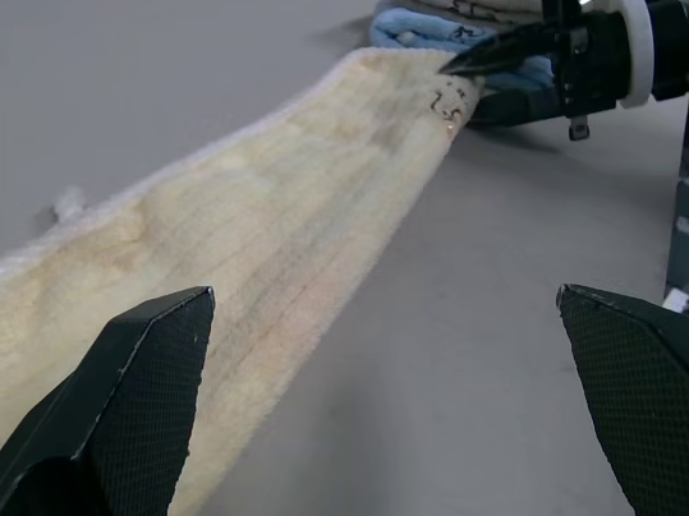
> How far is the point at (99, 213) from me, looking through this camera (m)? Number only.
0.211
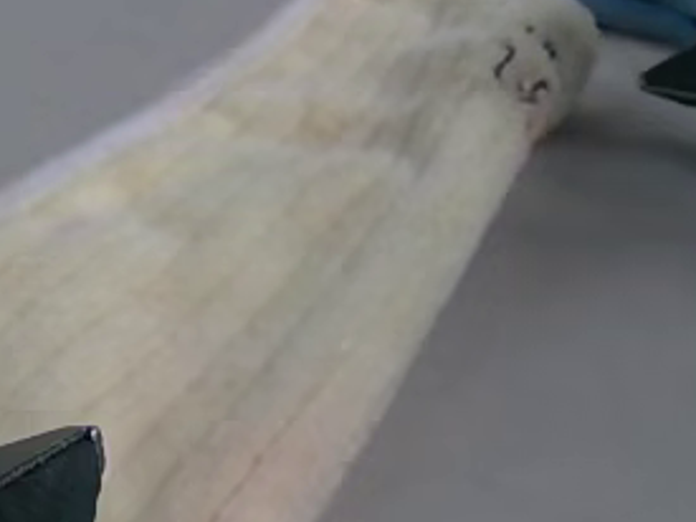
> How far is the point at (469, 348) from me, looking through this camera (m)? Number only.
0.231
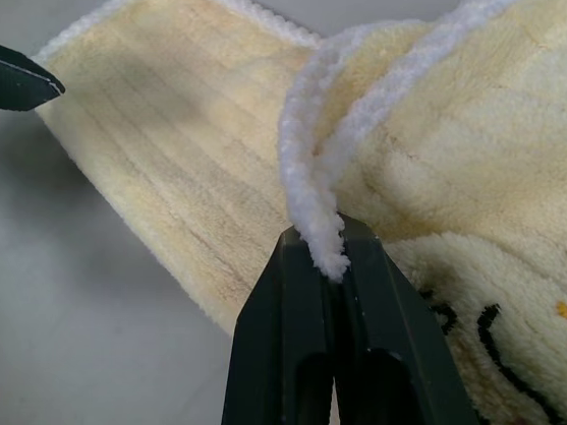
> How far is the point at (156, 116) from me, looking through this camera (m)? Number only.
0.172
